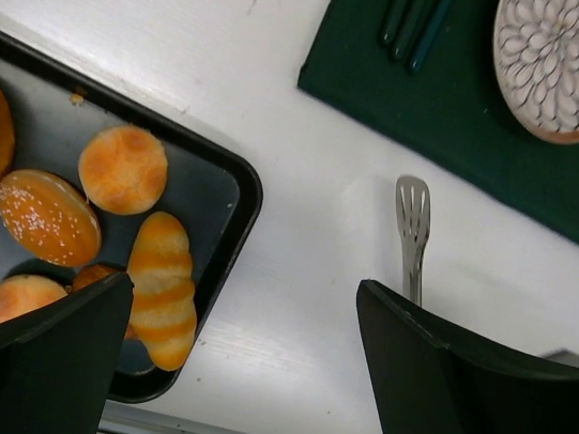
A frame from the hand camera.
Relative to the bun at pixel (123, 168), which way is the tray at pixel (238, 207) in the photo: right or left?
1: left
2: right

2

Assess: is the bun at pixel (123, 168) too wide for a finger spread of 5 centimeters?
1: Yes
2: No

1

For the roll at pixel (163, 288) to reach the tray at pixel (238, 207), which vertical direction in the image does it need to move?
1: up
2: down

1

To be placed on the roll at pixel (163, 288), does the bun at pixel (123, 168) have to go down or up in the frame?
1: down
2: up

1

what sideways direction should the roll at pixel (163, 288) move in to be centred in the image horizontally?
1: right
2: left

1

